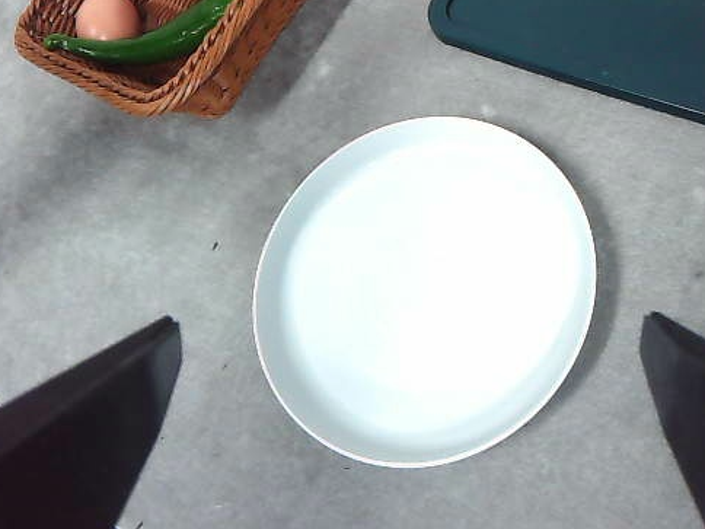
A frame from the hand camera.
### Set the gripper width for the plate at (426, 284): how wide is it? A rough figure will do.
18 cm wide.

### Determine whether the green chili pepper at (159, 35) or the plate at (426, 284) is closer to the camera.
The closer one is the plate.

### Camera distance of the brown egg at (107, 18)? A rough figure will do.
Its depth is about 48 cm.

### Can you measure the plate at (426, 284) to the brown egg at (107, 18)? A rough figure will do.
~32 cm

